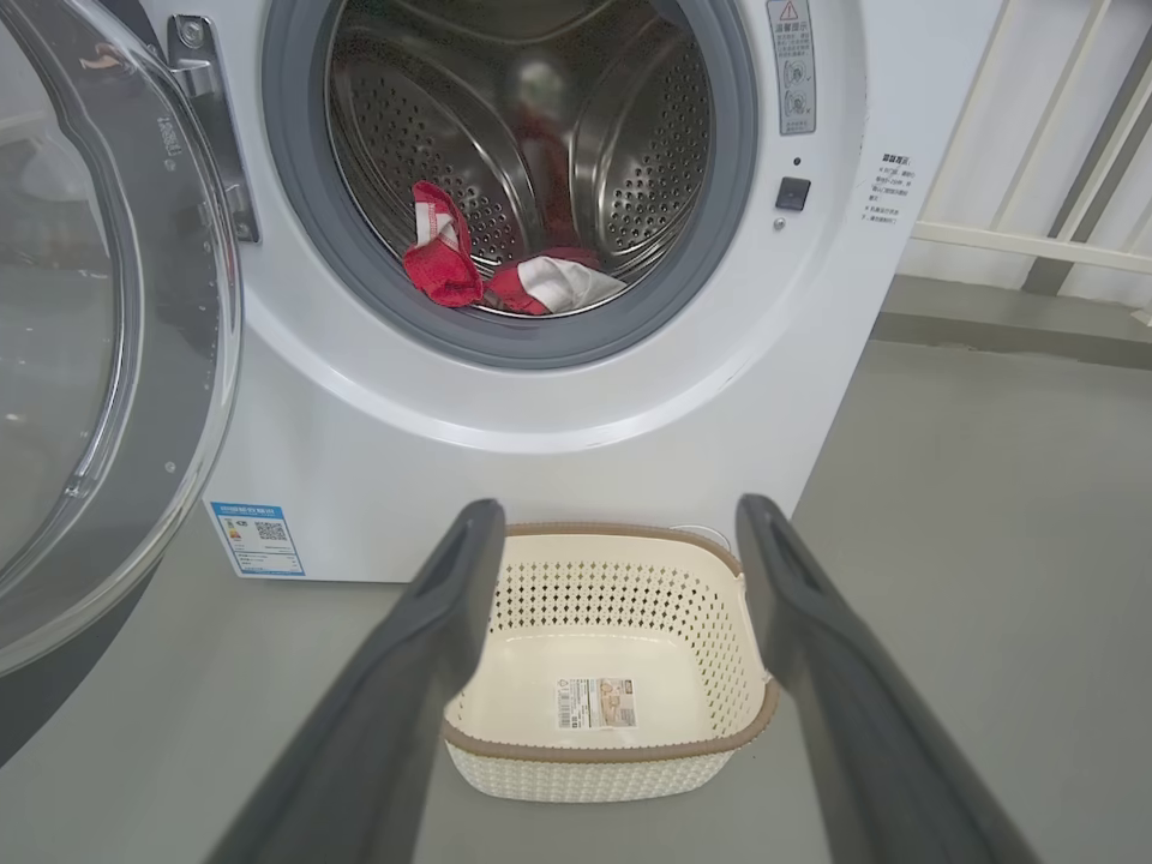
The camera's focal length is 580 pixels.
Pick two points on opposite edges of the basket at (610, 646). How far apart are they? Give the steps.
Physical size ≈ 23.4 cm
Edge pixels: (610, 526), (610, 801)
Apparent size = 801 - 526 = 275 px
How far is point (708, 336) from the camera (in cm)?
49.0
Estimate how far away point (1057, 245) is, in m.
1.377
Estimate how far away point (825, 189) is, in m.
0.419
